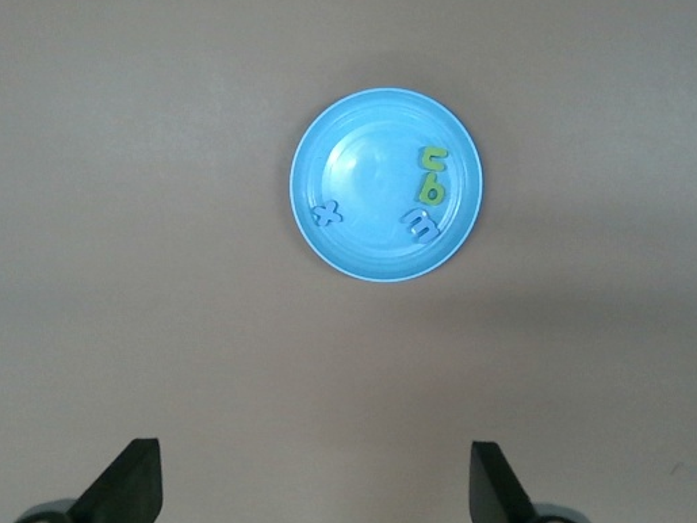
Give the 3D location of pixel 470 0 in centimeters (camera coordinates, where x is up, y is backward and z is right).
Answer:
(26.3, -53.2, 12.3)

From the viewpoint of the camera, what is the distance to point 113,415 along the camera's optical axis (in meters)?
0.635

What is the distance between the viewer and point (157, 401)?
2.063 feet

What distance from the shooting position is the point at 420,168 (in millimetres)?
560

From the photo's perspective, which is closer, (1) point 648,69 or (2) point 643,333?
(1) point 648,69

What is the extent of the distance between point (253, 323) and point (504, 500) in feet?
1.669

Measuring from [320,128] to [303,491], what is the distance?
43.3cm

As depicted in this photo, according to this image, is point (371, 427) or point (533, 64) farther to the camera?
point (371, 427)

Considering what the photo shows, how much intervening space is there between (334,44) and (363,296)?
270mm

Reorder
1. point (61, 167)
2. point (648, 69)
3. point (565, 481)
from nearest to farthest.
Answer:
point (648, 69) < point (61, 167) < point (565, 481)

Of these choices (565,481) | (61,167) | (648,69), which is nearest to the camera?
(648,69)

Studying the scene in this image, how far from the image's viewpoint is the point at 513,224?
1.870 ft

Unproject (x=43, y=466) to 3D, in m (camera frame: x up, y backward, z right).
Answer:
(-0.260, -0.652, -0.385)

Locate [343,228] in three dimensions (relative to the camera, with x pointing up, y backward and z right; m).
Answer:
(0.036, -0.575, -0.006)

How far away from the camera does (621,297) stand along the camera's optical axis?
1.898 ft

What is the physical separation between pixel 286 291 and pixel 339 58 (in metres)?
0.257

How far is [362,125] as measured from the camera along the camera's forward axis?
1.810 ft

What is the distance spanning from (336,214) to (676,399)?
44.4cm

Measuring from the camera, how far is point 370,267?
57.1 centimetres

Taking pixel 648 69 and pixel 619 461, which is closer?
pixel 648 69

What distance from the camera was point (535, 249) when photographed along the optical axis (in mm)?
574

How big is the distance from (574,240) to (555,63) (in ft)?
0.611

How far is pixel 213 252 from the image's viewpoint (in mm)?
592
